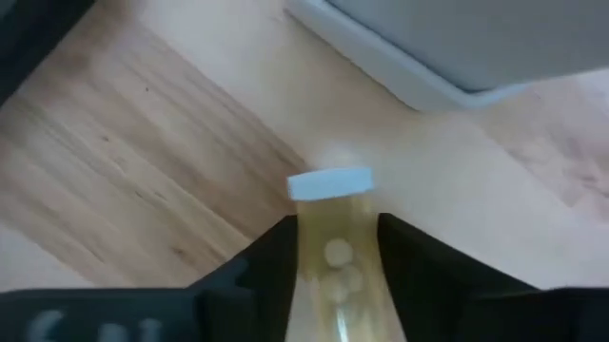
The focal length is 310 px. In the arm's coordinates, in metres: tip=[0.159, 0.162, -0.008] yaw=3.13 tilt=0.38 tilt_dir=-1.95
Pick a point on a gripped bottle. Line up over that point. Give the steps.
Gripped bottle: at (333, 256)
Going straight down, the gripper lands at: (336, 227)
Error right in the picture ≈ -0.001 m
Error up in the picture ≈ -0.010 m
Picture right, in the arm's axes = (cos(yaw), sin(yaw)) = (cos(3.13), sin(3.13)) = (-1.000, 0.012)
Picture up, in the arm's axes = (-sin(yaw), cos(yaw)) = (-0.012, -1.000)
Move = error right * picture right + error up * picture up = -0.001 * (-1.000, 0.012) + (-0.010) * (-0.012, -1.000) = (0.001, 0.010) m
Target = tip + move = (0.159, 0.162) + (0.001, 0.010) = (0.160, 0.172) m
Distance to move = sqrt(0.001^2 + 0.010^2) = 0.010 m
Lined up before the move (within 0.02 m)? 0.010 < 0.02, so yes
